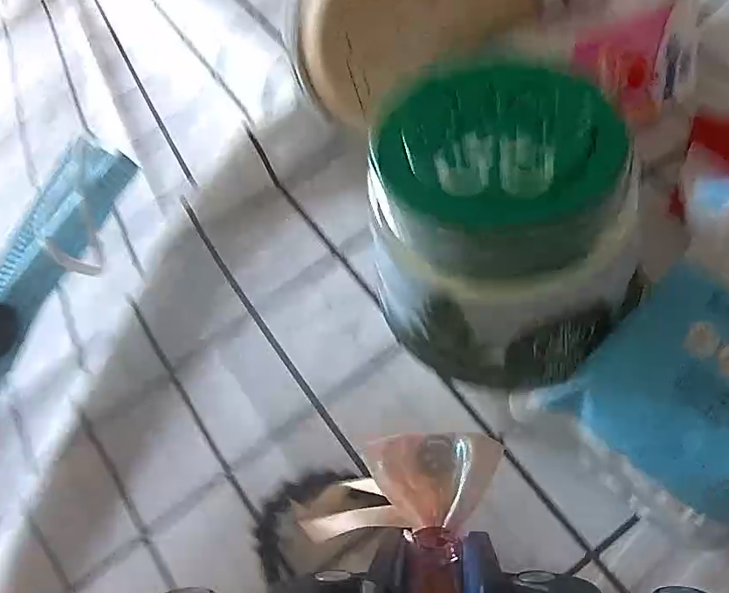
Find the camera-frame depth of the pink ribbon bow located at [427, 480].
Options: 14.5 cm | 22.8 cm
14.5 cm
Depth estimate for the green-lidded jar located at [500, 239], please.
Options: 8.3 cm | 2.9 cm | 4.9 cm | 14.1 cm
14.1 cm
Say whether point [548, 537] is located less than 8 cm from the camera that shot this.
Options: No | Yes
No
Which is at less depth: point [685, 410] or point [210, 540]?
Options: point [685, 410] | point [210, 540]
point [685, 410]
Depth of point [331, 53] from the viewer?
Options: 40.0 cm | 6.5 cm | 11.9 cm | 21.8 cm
21.8 cm
